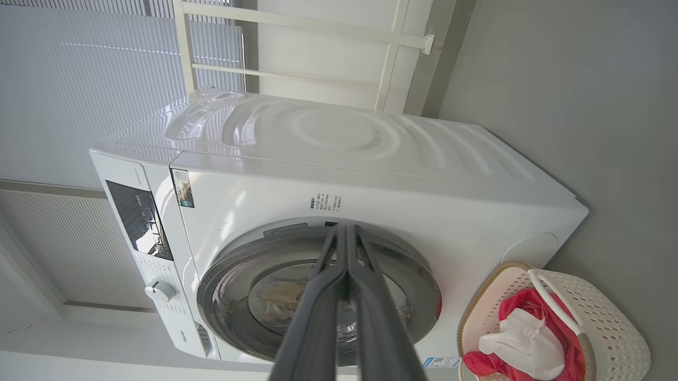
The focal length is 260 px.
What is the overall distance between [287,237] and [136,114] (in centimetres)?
138.1

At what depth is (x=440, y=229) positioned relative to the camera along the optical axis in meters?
0.45

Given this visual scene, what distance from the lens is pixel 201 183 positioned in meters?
0.40

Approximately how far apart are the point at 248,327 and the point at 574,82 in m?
0.88

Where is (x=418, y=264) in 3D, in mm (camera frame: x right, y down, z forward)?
(135, 87, 432)

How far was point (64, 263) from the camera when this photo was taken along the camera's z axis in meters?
1.72

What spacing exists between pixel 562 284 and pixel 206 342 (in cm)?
78.2

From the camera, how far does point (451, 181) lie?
0.47m

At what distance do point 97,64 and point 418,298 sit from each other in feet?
5.45

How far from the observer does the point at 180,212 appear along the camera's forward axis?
1.430 feet

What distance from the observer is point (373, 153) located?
1.760 feet

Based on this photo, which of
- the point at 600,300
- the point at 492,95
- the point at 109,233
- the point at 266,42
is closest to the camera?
the point at 600,300

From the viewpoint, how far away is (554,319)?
41.3 centimetres

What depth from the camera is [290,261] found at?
1.482 ft

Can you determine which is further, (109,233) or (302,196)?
(109,233)

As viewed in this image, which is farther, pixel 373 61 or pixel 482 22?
pixel 373 61

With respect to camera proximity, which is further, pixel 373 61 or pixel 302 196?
pixel 373 61

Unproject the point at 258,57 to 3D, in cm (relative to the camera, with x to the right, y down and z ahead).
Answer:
(-35.4, -69.6, 116.3)

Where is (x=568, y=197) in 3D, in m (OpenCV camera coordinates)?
(0.435, -0.028, 0.475)

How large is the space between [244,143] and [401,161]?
304mm

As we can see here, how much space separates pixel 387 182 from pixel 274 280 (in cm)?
29.2

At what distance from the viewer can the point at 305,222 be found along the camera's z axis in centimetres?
43.7

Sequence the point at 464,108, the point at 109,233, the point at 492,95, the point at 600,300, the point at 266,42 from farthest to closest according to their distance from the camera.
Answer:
the point at 109,233
the point at 266,42
the point at 464,108
the point at 492,95
the point at 600,300
